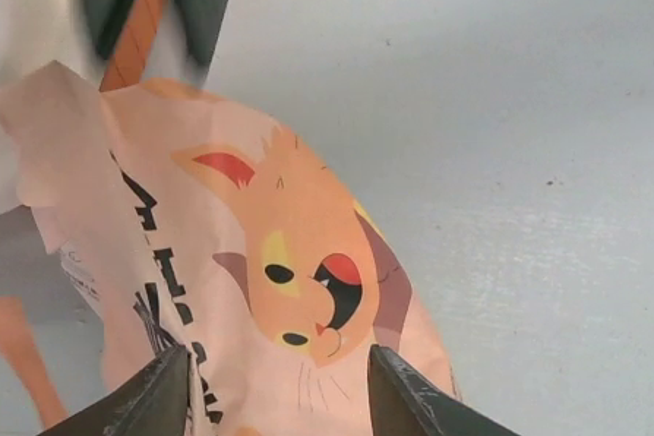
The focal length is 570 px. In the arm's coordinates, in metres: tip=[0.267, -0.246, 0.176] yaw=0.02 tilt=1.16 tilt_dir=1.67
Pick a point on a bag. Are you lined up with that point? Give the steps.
Bag: at (196, 221)
Where the gripper would land if it went straight down: (309, 367)
Offset right in the image: about -0.031 m
Offset up in the image: about 0.043 m
Image right, in the arm's axes = (cos(yaw), sin(yaw)) = (cos(0.02), sin(0.02)) = (1.000, 0.020)
Image up, in the arm's axes = (-sin(yaw), cos(yaw)) = (-0.020, 1.000)
Move = offset right * image right + offset up * image up = -0.031 * (1.000, 0.020) + 0.043 * (-0.020, 1.000) = (-0.032, 0.042) m
Goal = tip + move = (0.267, -0.246) + (-0.032, 0.042) = (0.235, -0.204) m
Distance to move = sqrt((-0.032)^2 + 0.042^2) = 0.053 m
Lined up (within 0.02 m)? 0.053 >= 0.02, so no
